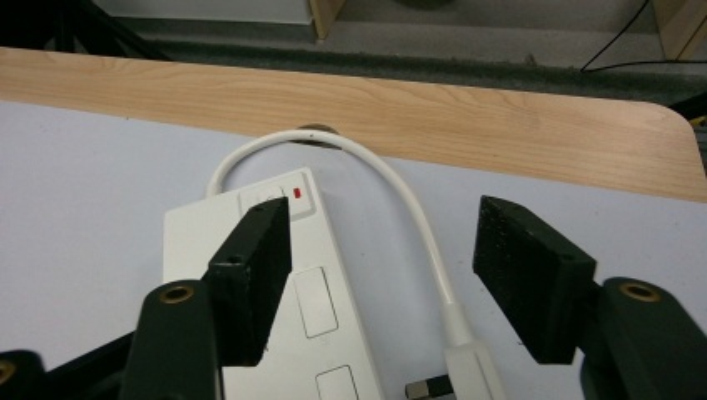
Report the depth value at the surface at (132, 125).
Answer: Roughly 28.1 centimetres
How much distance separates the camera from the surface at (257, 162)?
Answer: Roughly 24.0 centimetres
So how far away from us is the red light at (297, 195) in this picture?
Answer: Roughly 18.8 centimetres
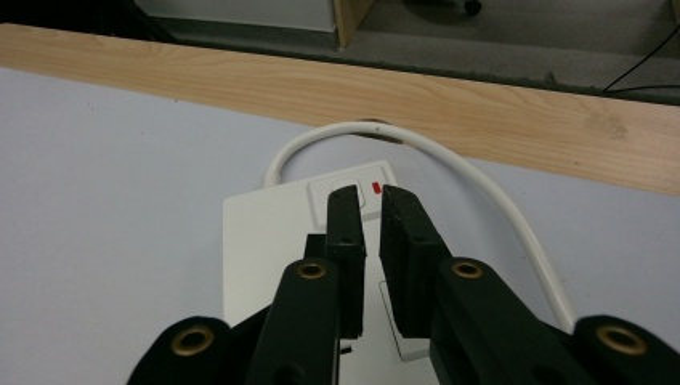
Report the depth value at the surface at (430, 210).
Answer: Roughly 18.1 centimetres
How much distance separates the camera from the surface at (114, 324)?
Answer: Roughly 16.3 centimetres
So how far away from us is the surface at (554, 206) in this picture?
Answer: Roughly 17.4 centimetres
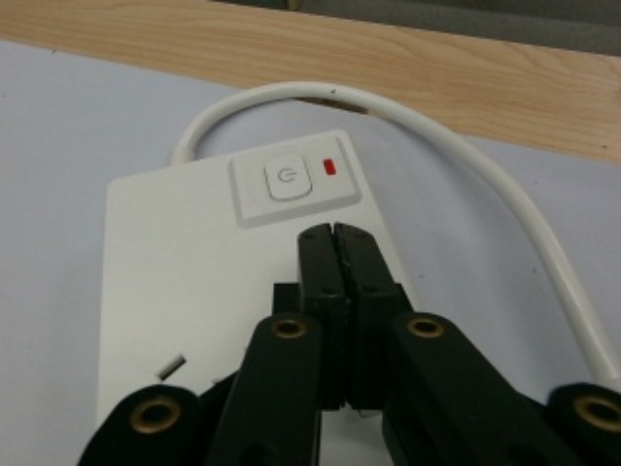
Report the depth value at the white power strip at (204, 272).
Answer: Roughly 11.8 centimetres
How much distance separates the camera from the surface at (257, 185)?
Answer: Roughly 13.2 centimetres
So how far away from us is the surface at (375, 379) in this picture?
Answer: Roughly 7.7 centimetres
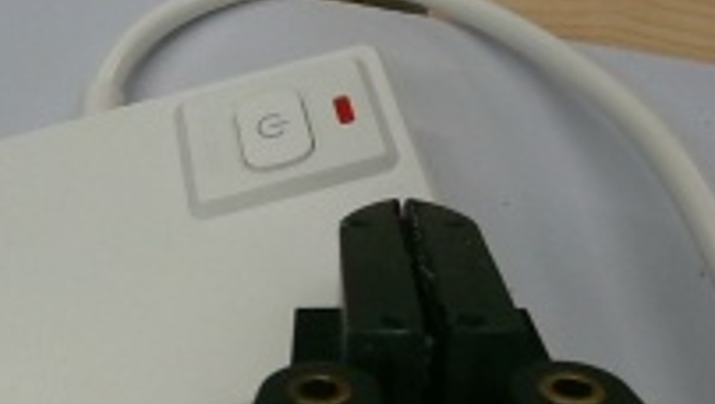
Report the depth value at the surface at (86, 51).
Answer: Roughly 19.8 centimetres
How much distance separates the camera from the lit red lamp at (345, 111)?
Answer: Roughly 14.4 centimetres
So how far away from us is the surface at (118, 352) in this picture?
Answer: Roughly 12.2 centimetres
